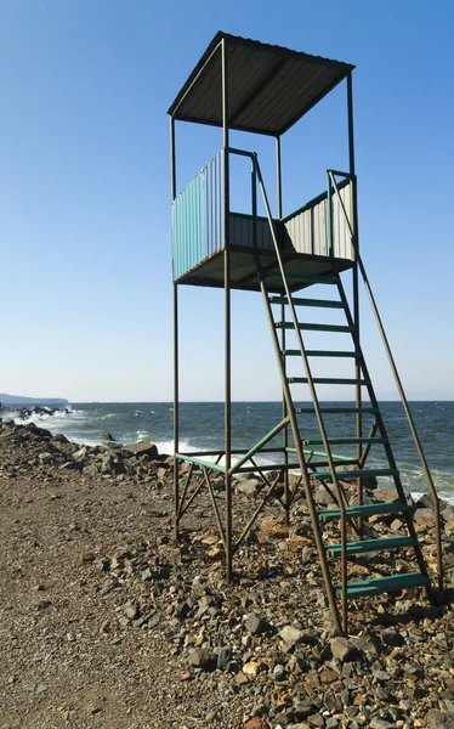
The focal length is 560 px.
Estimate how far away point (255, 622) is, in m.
5.031
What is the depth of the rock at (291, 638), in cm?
477.3
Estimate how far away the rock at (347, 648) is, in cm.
442.4
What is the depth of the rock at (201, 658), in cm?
461.7
